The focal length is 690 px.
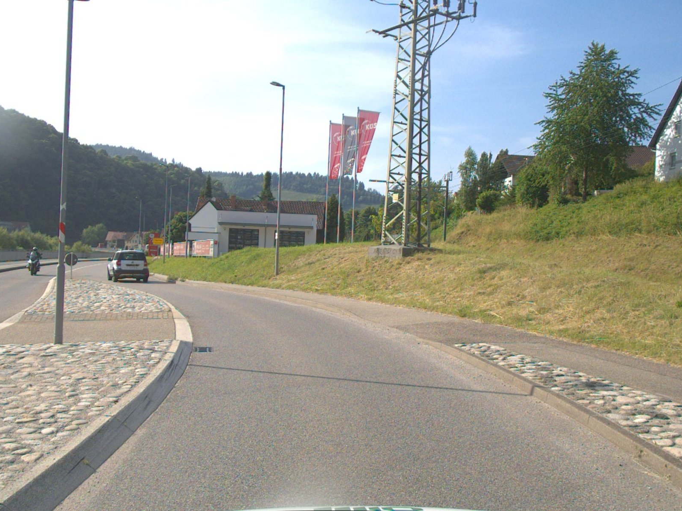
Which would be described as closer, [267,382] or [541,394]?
[541,394]

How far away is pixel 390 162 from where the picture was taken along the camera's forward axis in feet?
84.9

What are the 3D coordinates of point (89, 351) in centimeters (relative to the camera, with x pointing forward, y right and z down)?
(887, -326, 118)

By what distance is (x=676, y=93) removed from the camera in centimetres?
6203

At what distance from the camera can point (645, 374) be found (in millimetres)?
8092

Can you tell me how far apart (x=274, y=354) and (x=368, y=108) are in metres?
28.3

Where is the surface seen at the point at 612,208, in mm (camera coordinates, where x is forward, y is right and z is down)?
(50647, 19897, -3268)

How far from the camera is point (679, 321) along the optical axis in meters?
11.1

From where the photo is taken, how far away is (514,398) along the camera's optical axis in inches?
279

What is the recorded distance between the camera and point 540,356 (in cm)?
937

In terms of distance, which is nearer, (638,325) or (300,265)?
(638,325)

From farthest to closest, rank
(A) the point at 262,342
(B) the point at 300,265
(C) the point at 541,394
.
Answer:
(B) the point at 300,265 > (A) the point at 262,342 > (C) the point at 541,394

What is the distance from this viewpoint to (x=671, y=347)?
982cm

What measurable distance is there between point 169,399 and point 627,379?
500 centimetres

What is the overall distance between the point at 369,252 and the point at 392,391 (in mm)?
18408

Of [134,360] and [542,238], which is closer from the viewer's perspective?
[134,360]

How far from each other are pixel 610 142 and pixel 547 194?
19.9 metres

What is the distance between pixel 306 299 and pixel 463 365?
11957 mm

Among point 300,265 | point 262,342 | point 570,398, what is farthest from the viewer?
point 300,265

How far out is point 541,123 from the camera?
63.0 m

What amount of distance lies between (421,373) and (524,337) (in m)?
3.59

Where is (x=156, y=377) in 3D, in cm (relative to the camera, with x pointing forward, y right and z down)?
(729, -196, 123)

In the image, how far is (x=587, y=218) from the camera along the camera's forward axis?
5209 cm
